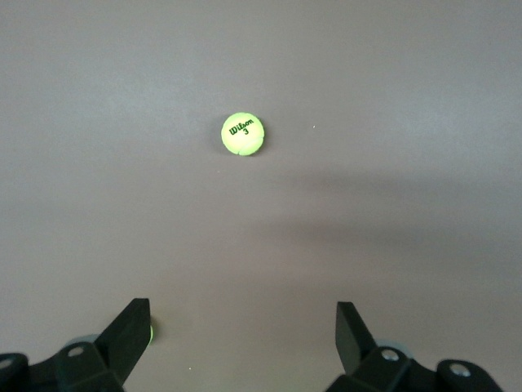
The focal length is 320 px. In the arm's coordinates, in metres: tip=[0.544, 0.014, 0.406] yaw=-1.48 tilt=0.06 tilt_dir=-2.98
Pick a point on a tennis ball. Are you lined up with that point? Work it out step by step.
Tennis ball: at (241, 131)
Spot straight below the gripper: (256, 200)
Offset right in the image ≈ -0.018 m
Offset up in the image ≈ 0.118 m
Image right, in the arm's axes = (cos(yaw), sin(yaw)) = (cos(-1.48), sin(-1.48)) = (0.091, -0.996)
Image up, in the arm's axes = (-sin(yaw), cos(yaw)) = (0.996, 0.091)
Move = offset right × image right + offset up × image up = -0.018 × (0.091, -0.996) + 0.118 × (0.996, 0.091) = (0.116, 0.029) m
New position = tip + move = (0.544, 0.014) + (0.116, 0.029) = (0.660, 0.043) m
Distance to move = √(0.116² + 0.029²) = 0.120 m
Lined up (within 0.02 m)? 0.120 ≥ 0.02, so no
